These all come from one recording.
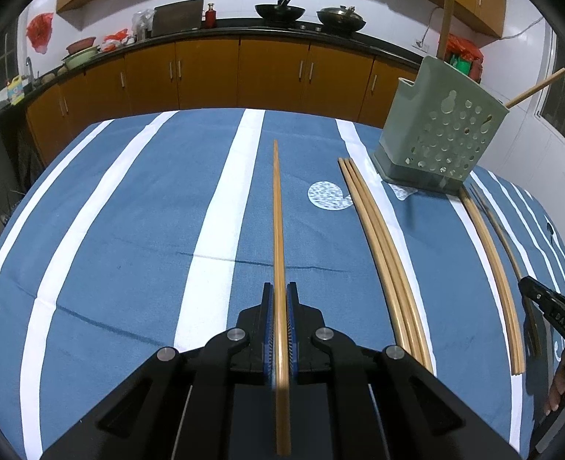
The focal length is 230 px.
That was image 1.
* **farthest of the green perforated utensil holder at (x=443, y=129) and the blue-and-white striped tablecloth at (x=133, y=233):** The green perforated utensil holder
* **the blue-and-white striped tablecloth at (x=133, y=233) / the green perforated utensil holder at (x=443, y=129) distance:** 290 mm
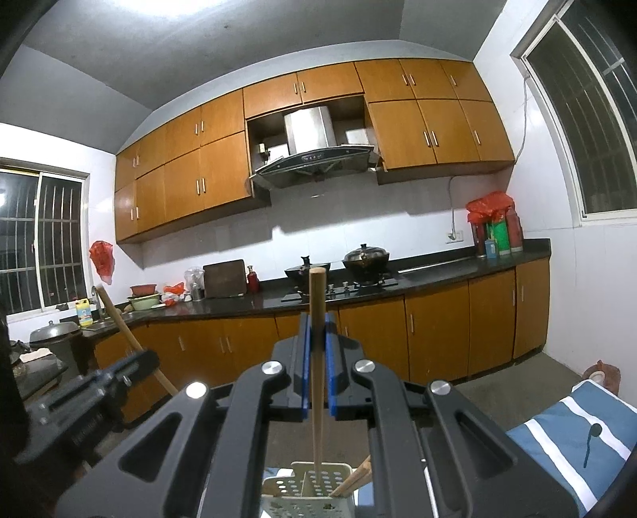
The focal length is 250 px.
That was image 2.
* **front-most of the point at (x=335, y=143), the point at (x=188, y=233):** The point at (x=335, y=143)
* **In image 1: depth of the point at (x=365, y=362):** 66 mm
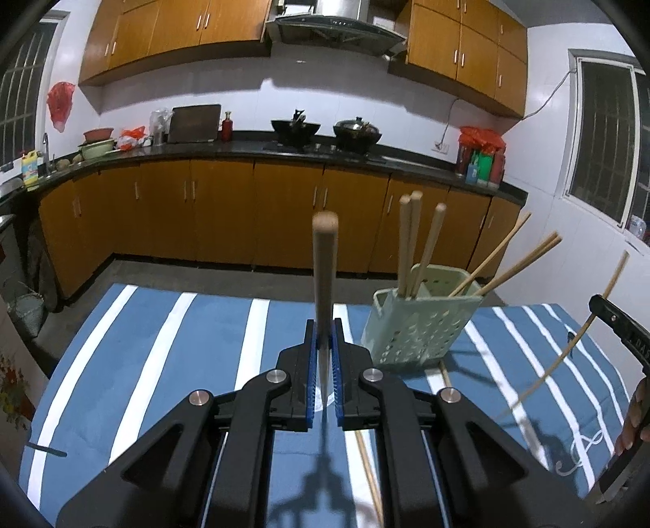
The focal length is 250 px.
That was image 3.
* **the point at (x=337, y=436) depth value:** 233 mm
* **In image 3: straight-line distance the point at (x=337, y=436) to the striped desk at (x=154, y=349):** 268 mm
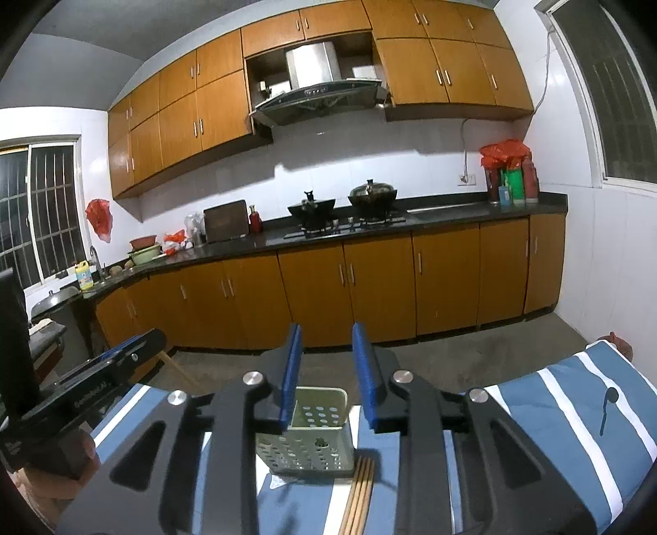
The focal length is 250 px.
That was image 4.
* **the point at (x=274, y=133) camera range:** 1759 mm
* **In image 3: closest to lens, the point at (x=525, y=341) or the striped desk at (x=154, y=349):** The striped desk at (x=154, y=349)
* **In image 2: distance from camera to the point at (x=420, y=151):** 1435 mm
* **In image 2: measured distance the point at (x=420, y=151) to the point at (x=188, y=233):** 2114 mm
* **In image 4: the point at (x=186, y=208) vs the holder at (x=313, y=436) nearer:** The holder at (x=313, y=436)
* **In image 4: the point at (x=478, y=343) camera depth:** 1329 mm
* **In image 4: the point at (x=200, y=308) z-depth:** 1628 mm
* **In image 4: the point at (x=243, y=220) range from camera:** 1930 mm
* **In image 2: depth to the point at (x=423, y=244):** 1812 mm
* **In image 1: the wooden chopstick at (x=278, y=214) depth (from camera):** 167 mm
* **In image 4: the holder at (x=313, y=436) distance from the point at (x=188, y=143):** 1944 mm
